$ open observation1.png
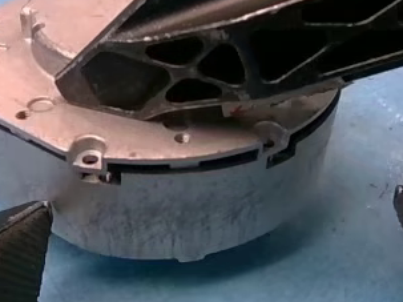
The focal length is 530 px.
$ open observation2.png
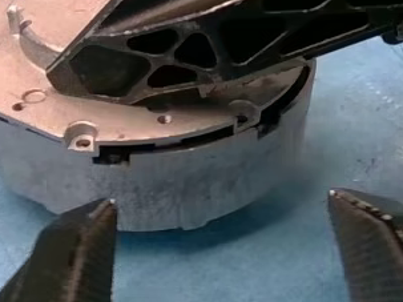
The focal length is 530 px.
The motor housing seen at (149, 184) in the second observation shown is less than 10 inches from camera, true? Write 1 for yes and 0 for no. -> 1
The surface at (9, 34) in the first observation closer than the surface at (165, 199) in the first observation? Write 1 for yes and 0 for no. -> 0
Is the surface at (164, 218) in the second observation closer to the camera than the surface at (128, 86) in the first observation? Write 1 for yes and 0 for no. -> 0
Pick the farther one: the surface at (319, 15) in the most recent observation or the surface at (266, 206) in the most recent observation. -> the surface at (266, 206) in the most recent observation
